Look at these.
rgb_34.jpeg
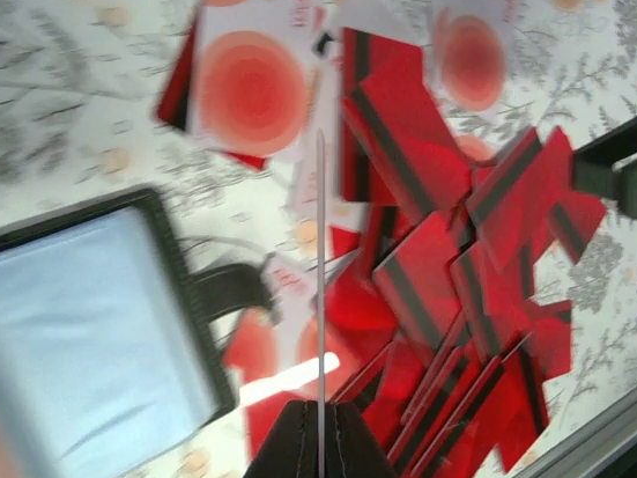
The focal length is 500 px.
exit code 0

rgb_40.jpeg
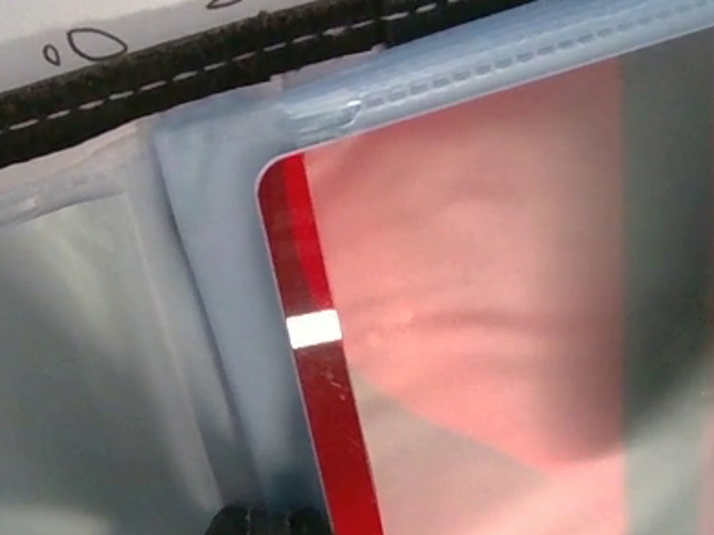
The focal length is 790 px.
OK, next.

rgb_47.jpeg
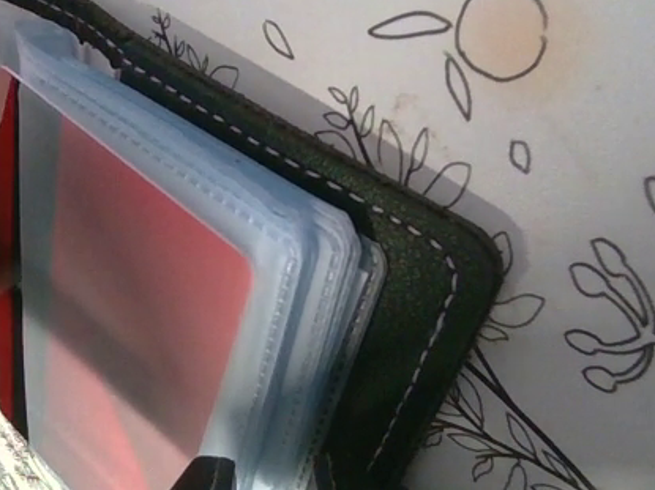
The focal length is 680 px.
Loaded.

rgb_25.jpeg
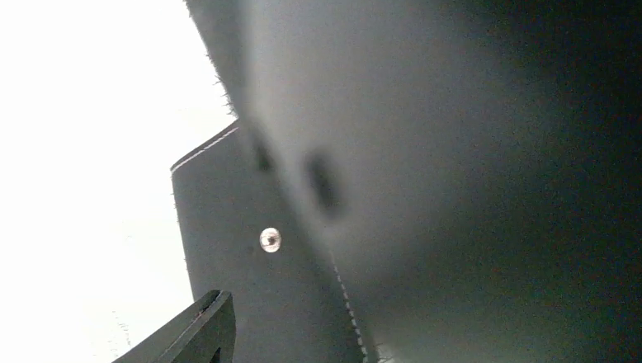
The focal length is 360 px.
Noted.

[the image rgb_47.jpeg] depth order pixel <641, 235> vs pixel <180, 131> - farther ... pixel <180, 131>
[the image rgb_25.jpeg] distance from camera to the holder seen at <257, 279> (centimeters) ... 13.9
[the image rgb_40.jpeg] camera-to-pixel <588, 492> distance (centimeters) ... 9.9
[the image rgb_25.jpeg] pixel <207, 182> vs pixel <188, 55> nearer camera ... pixel <207, 182>
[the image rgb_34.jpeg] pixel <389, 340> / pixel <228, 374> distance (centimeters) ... 8.8
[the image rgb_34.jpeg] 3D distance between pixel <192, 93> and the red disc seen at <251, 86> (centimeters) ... 2.7
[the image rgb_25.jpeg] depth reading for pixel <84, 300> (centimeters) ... 24.1
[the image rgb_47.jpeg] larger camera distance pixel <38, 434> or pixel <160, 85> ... pixel <38, 434>
